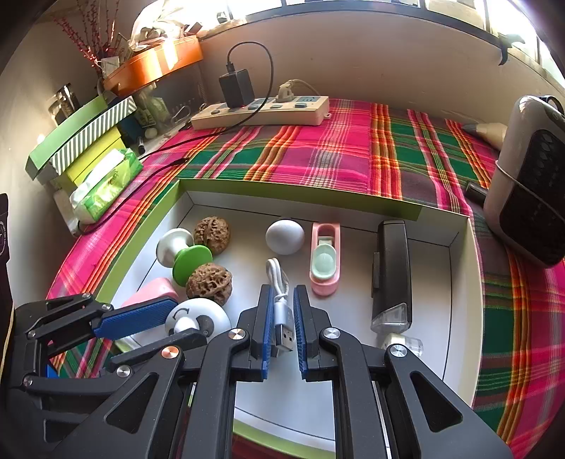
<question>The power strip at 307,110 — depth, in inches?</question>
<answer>About 10.5 inches</answer>
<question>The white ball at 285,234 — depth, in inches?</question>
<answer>About 5.5 inches</answer>
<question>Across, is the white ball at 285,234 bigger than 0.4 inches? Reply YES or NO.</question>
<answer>YES</answer>
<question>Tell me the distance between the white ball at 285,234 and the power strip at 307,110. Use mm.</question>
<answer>About 219 millimetres</answer>
